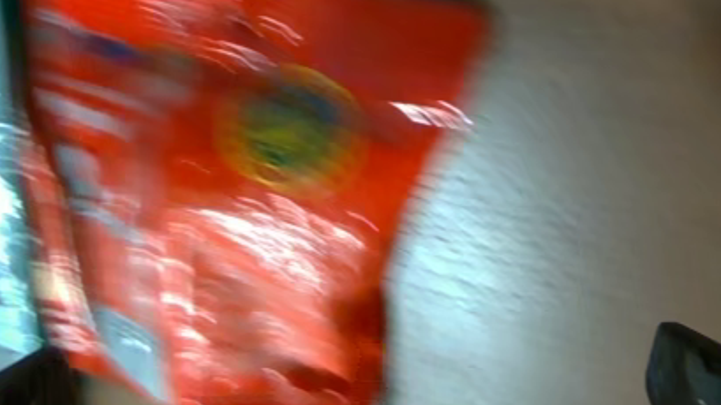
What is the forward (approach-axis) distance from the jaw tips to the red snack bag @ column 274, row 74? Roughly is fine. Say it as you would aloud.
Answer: five centimetres
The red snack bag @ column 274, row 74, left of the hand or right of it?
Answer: left
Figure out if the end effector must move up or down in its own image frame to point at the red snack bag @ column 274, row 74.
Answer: up
